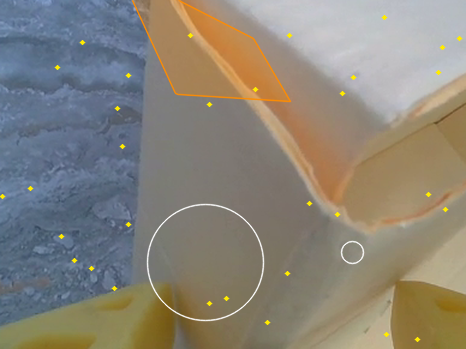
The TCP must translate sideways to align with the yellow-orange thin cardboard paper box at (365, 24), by 1.0 cm to the right.
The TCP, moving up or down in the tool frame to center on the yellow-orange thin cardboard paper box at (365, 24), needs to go 5.9 cm up.
